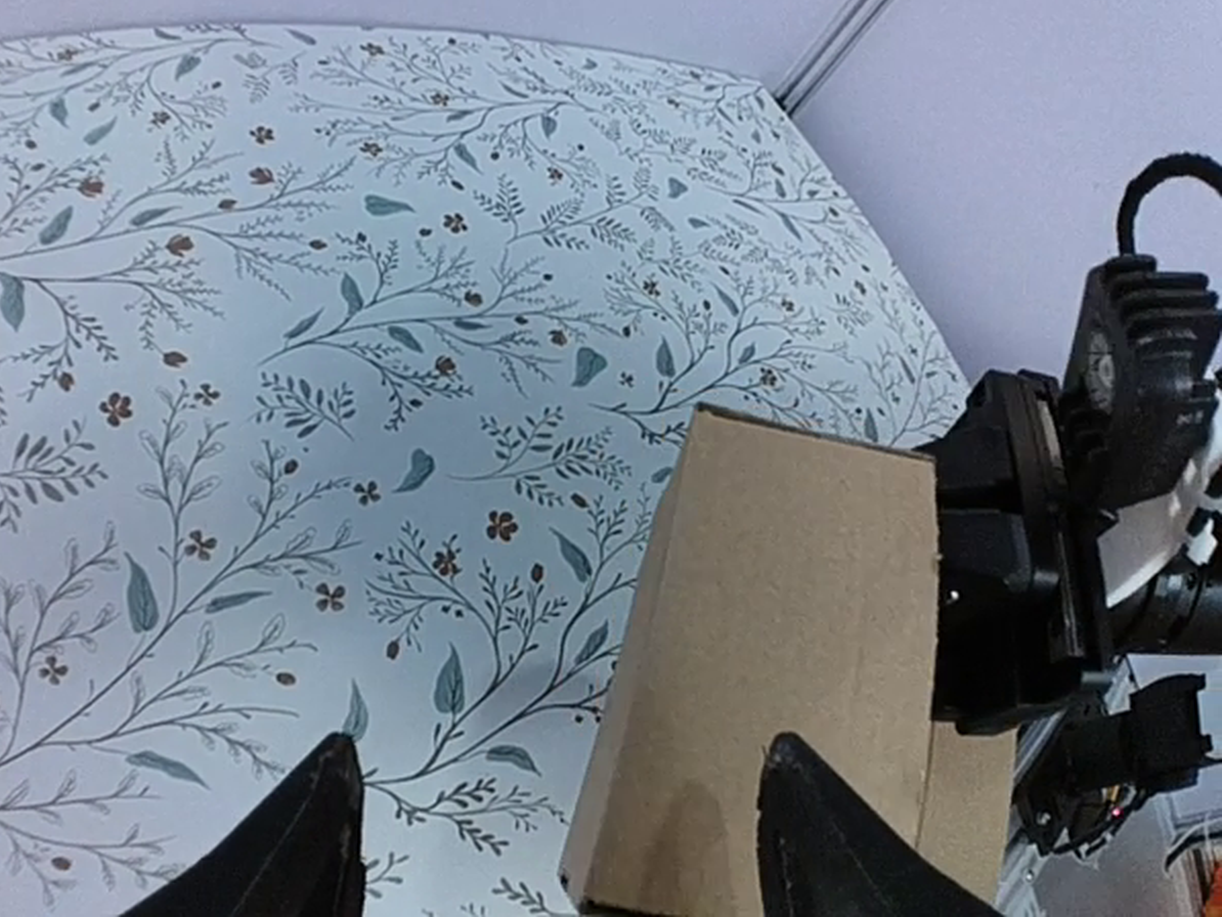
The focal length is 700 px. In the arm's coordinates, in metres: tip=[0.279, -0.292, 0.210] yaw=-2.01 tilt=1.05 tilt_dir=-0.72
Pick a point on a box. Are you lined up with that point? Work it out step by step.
Box: pixel (782, 610)
Going straight down, the gripper lands at: (346, 782)
Error right in the image: about 0.050 m
Error up in the image: about 0.031 m
Image right, in the arm's axes = (cos(yaw), sin(yaw)) = (cos(-2.01), sin(-2.01)) = (-0.425, -0.905)
Image up, in the arm's axes = (-sin(yaw), cos(yaw)) = (0.905, -0.425)
Move = error right * image right + error up * image up = 0.050 * (-0.425, -0.905) + 0.031 * (0.905, -0.425) = (0.007, -0.058) m
Goal = tip + move = (0.279, -0.292) + (0.007, -0.058) = (0.286, -0.350) m
Length of the move = sqrt(0.007^2 + (-0.058)^2) = 0.058 m
Lined up (within 0.02 m)? 0.058 >= 0.02, so no
